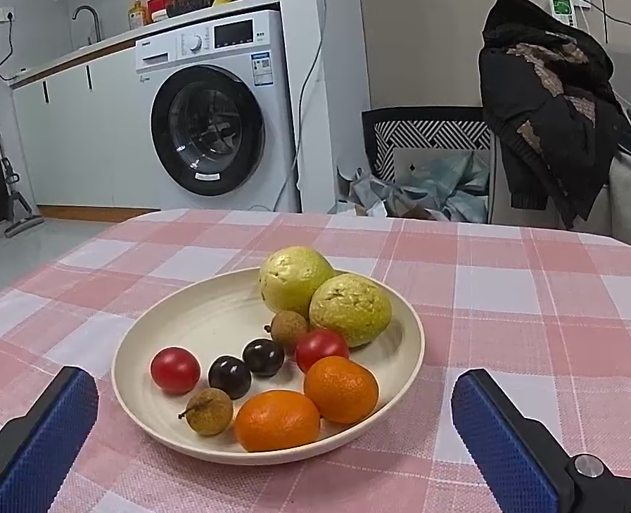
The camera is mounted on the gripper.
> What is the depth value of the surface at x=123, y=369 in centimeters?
24.6 cm.
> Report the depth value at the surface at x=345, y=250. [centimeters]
44.3 cm.
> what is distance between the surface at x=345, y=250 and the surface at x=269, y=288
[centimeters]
15.9 cm.
